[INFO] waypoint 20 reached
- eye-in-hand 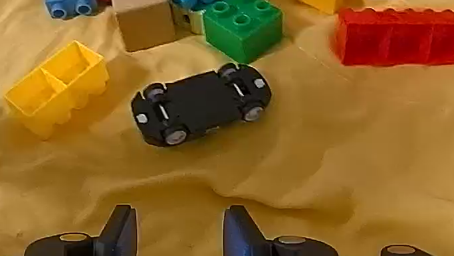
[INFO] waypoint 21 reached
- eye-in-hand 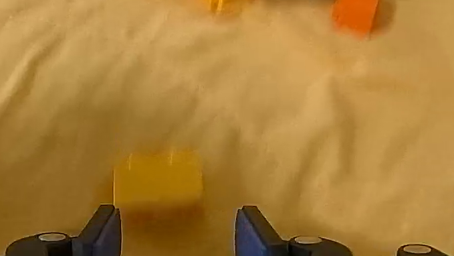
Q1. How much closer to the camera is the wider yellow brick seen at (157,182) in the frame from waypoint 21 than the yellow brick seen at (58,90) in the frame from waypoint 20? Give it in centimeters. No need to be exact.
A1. 7 cm.

